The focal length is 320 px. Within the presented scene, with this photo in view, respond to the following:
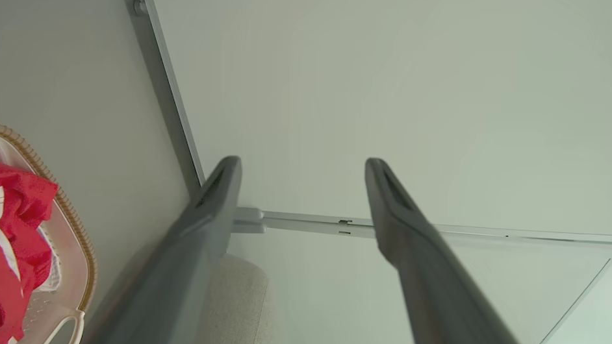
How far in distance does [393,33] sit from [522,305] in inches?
37.50

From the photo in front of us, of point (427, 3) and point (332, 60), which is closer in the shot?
point (427, 3)

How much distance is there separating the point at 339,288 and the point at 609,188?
84.4 centimetres

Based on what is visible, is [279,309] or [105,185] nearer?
[105,185]

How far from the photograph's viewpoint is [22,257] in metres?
0.37

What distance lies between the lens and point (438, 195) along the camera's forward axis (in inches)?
32.92

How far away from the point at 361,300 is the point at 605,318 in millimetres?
806

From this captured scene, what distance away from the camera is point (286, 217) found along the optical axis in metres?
0.99

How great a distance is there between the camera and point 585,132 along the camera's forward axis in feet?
2.19

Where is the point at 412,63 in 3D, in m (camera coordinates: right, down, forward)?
(0.221, -0.226, 0.653)

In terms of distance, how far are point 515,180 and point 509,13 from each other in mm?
393

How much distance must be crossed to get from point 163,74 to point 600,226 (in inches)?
47.74

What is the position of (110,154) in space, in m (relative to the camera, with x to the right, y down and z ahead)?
(-0.431, -0.039, 0.676)

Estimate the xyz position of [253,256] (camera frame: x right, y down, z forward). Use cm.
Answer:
(-18.4, 30.2, 112.8)

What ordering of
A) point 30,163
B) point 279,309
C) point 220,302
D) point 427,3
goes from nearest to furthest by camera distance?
point 30,163 < point 427,3 < point 220,302 < point 279,309

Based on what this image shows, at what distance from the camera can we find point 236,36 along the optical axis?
678 millimetres

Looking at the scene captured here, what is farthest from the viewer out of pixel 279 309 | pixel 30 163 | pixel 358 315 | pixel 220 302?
pixel 358 315

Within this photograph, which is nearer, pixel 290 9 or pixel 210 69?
pixel 290 9

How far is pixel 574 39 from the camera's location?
1.867 feet

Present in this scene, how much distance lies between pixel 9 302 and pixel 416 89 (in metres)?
0.74

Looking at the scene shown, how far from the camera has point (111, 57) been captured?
667 millimetres

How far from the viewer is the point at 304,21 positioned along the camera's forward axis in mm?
643

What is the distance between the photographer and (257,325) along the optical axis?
0.67 metres
